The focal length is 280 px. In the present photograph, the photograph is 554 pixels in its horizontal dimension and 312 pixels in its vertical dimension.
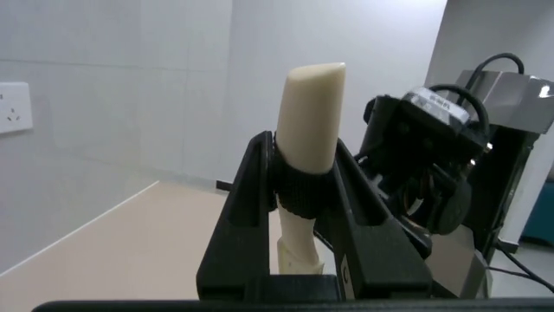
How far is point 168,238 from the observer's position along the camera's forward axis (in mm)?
737

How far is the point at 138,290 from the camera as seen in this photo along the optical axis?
21.70 inches

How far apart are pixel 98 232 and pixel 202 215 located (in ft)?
0.927

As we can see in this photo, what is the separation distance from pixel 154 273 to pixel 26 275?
23.2 cm

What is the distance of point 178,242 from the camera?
72.7 cm

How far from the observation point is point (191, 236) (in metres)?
0.764

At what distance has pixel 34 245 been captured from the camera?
604 millimetres

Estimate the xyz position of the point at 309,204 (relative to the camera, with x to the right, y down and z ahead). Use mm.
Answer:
(12, 16, 99)

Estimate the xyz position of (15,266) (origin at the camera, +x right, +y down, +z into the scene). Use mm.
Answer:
(-522, 216, 565)

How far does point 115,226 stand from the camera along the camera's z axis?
29.60 inches

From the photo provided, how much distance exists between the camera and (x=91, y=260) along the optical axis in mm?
611

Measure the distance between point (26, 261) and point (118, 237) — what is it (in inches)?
6.83

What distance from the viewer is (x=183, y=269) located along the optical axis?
2.061 ft
